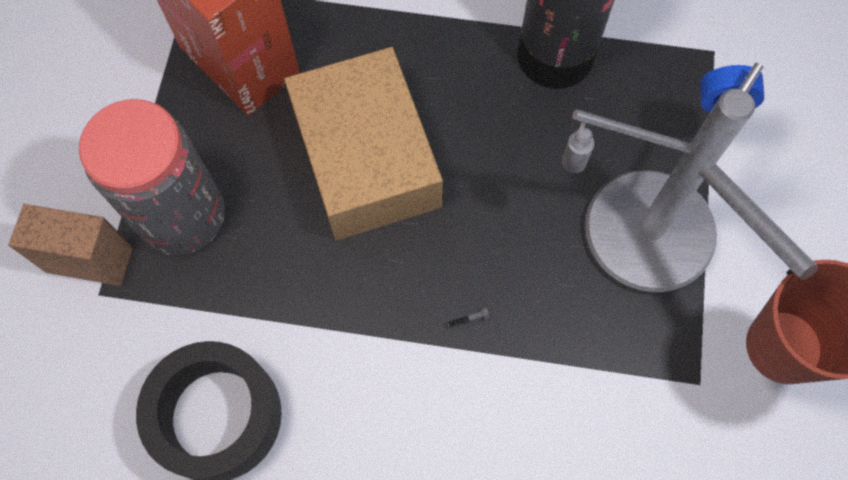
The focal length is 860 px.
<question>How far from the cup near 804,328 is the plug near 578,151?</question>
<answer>230 millimeters</answer>
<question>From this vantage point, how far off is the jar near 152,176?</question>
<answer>644 millimeters</answer>
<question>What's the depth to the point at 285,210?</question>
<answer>800 millimeters</answer>
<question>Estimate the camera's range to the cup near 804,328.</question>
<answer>663 millimeters</answer>
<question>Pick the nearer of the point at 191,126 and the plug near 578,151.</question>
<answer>The plug near 578,151</answer>
